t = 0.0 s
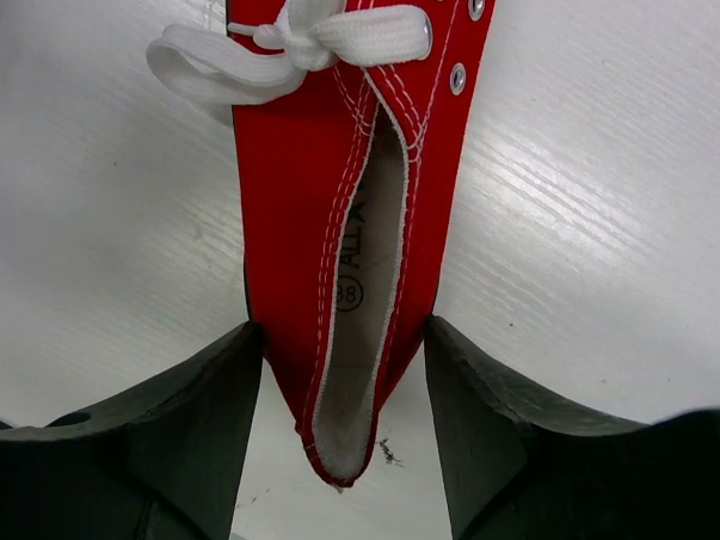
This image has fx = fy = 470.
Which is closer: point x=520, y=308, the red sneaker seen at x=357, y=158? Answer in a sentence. That would be the red sneaker seen at x=357, y=158.
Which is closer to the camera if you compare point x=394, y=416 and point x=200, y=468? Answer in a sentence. Point x=200, y=468 is closer to the camera.
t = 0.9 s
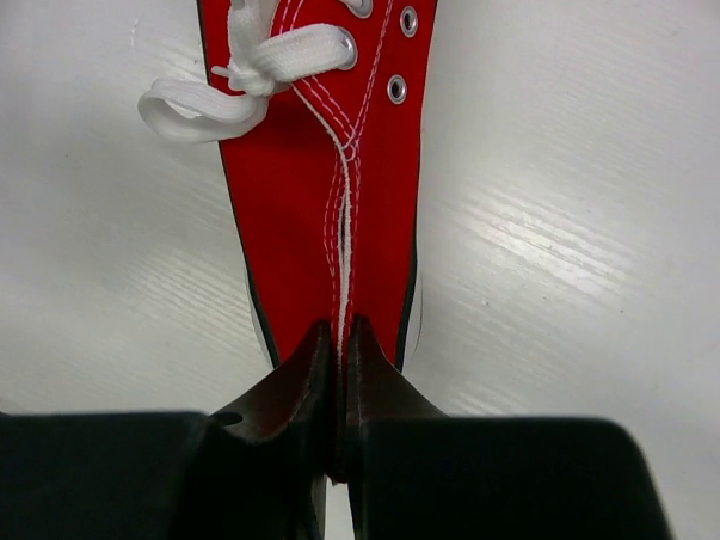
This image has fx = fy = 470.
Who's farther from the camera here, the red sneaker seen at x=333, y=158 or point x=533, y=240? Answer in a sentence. It's point x=533, y=240.
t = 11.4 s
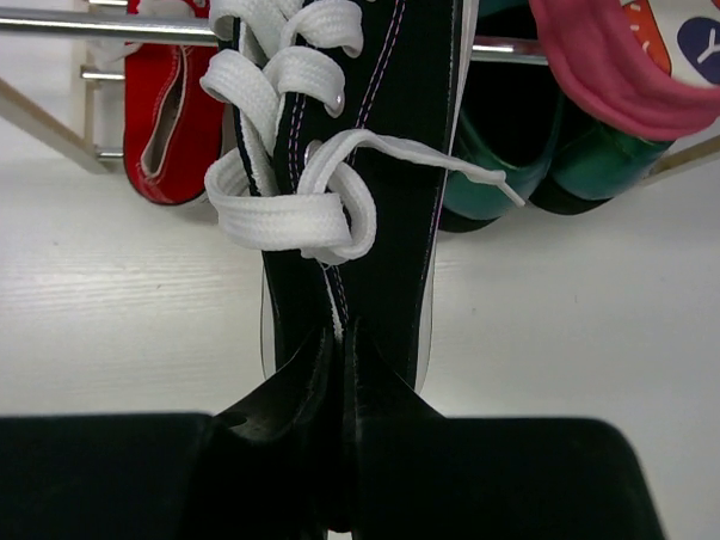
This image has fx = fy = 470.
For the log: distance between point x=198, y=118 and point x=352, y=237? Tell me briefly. Around 8.0in.
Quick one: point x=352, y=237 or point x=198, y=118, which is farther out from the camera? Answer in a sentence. Point x=198, y=118 is more distant.
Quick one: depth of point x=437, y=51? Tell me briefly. Roughly 5.2in from the viewpoint.
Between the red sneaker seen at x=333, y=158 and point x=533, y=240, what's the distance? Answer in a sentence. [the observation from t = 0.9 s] It's about 4.3in.
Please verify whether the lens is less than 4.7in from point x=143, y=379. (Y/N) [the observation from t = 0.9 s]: N
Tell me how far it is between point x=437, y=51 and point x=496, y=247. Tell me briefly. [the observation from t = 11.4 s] Close to 10.9in.
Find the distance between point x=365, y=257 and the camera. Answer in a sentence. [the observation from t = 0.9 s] Its depth is about 5.8in.
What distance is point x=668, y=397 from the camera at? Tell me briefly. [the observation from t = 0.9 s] Roughly 8.3in.
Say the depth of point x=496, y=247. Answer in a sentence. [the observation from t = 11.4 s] I'd say 15.4in.
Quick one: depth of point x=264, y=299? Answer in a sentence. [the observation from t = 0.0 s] It's about 5.4in away.
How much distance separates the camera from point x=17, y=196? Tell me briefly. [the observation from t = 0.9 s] About 8.7in.
